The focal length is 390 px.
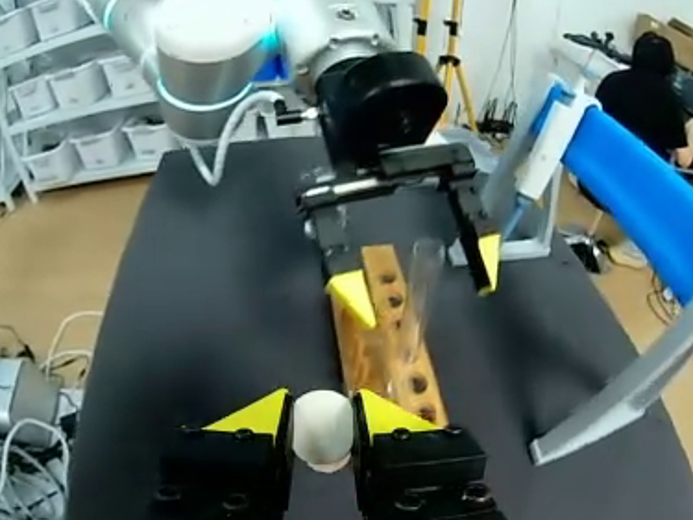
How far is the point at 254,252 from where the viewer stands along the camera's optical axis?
1.757 ft

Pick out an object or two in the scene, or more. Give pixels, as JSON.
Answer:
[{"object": "small white stopper", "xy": [324, 428]}]

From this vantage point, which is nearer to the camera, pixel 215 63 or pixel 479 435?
pixel 215 63

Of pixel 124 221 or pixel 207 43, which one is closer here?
pixel 207 43

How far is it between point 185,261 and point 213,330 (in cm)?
13.2

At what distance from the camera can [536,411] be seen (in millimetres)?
365

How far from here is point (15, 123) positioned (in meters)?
1.588

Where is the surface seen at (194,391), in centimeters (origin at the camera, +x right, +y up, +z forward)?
(-16.0, -14.1, 37.7)

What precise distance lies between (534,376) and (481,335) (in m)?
0.083

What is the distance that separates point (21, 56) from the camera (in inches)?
50.61

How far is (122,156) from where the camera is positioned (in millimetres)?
1936

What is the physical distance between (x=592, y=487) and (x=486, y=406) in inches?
6.21

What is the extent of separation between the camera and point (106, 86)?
65.85 inches

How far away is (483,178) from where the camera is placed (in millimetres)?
679

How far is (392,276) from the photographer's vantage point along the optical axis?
393 millimetres

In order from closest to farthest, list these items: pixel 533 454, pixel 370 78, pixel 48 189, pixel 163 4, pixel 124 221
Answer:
pixel 370 78 < pixel 163 4 < pixel 533 454 < pixel 124 221 < pixel 48 189

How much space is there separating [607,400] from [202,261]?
50.7 cm

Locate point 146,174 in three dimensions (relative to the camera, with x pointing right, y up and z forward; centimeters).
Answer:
(-117.9, 50.4, 206.0)
